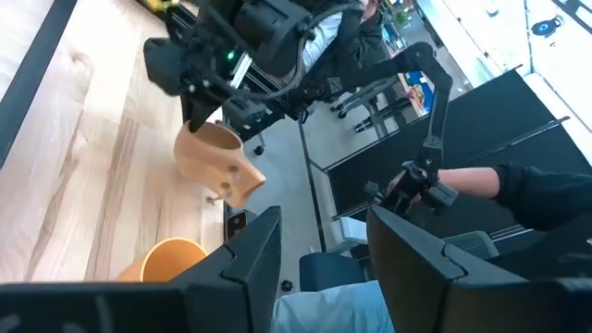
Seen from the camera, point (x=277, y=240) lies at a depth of 90 mm.
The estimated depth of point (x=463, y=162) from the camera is 2173 mm.
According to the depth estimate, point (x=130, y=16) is 539 mm from the camera.
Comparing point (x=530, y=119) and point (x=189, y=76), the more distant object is point (x=530, y=119).
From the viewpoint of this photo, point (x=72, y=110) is 371 mm away.
